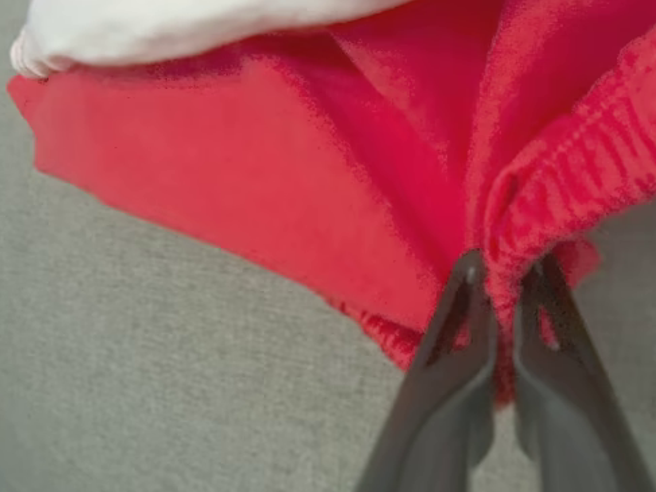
Farther one, pixel column 92, row 236 or pixel column 288, row 396?
(a) pixel column 92, row 236 (b) pixel column 288, row 396

a

Which of the two, pixel column 236, row 463 or pixel column 140, row 472, is further from the camera?
(a) pixel column 140, row 472 (b) pixel column 236, row 463

a

How much distance lies between pixel column 140, row 472 and pixel column 288, row 396, point to point?
(a) 3.4 cm (b) 1.8 cm (c) 11.9 cm (d) 6.4 cm

d

Give me the range from the camera to pixel column 123, row 264.
(a) 10.7 cm (b) 22.4 cm

b

Compute the depth of pixel column 286, row 293 in camera coordinates.
(a) 17.2 cm (b) 33.1 cm

a

How far are pixel column 123, row 264 and pixel column 235, row 293 from each other?
(a) 5.5 cm (b) 3.1 cm (c) 9.6 cm (d) 16.9 cm

a

